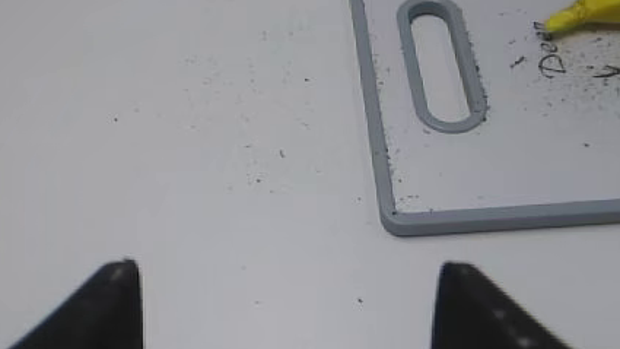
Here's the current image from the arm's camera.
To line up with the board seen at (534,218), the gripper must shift right.
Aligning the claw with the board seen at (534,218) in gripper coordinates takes 12.7 cm to the right and 9.7 cm down.
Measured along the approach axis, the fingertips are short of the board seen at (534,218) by 22.1 cm.
